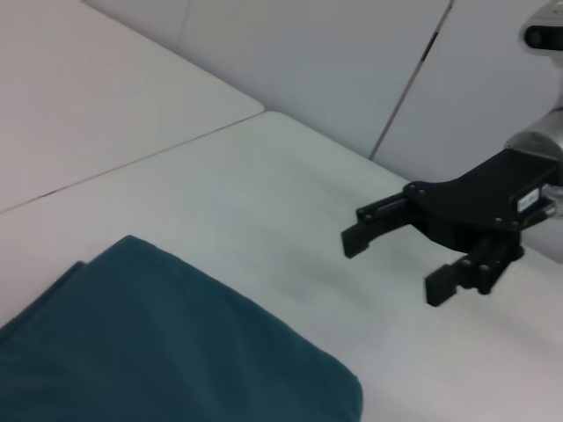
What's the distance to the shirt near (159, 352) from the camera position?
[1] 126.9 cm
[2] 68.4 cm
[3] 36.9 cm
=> [3]
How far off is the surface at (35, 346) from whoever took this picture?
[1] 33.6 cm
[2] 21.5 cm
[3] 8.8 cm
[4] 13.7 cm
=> [1]
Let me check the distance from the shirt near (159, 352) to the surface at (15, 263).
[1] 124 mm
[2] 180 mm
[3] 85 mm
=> [1]
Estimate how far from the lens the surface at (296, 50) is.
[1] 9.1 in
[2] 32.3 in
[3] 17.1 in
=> [2]
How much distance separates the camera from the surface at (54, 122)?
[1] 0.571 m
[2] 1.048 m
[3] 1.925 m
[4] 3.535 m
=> [1]
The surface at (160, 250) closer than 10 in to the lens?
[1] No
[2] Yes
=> [1]
